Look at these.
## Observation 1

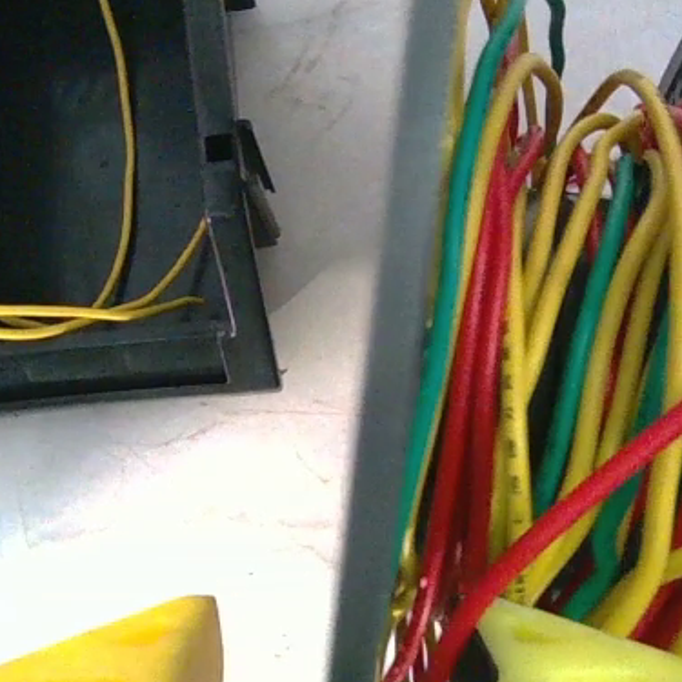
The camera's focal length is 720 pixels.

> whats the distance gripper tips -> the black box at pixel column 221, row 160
0.121 meters
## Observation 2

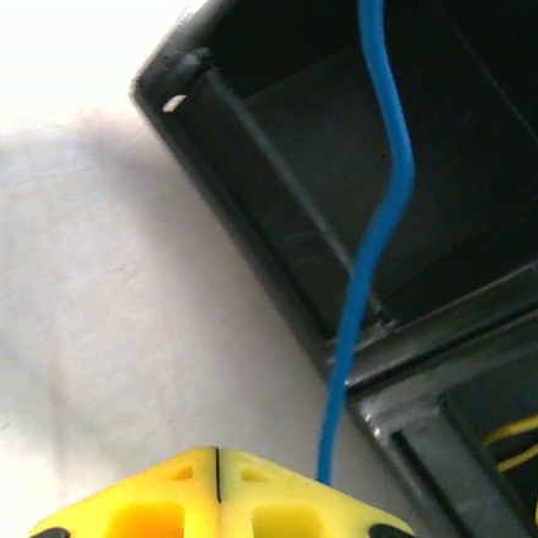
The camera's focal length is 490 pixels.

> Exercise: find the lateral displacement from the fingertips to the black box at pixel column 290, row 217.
0.022 meters to the right
